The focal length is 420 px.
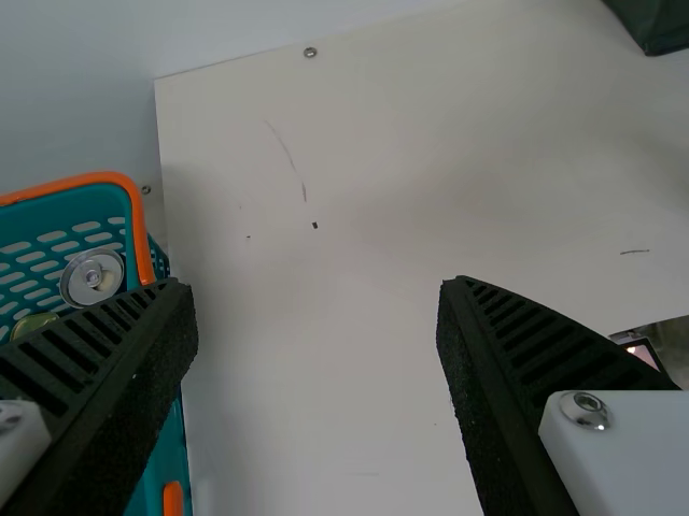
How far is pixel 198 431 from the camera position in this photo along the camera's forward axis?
0.301 metres

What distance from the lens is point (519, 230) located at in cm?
34.3

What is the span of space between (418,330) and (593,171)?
20.9 cm

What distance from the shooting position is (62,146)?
0.489 meters

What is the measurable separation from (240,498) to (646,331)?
312mm

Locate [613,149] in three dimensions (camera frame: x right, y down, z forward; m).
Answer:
(0.237, -0.089, 0.366)

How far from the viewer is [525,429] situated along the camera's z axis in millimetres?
71

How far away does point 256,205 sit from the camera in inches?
14.68

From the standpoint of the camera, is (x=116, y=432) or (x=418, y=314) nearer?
(x=116, y=432)

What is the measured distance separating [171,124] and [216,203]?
0.112 metres

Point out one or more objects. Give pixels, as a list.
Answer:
- greenish lid (36, 324)

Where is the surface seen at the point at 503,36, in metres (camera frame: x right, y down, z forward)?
(0.165, -0.224, 0.432)

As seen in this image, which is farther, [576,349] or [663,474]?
[576,349]

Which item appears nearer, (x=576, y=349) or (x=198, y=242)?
(x=576, y=349)

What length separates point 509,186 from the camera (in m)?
0.360

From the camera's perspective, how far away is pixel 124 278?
343mm

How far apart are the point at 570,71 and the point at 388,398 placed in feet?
1.165

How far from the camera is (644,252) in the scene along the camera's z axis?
0.327 meters
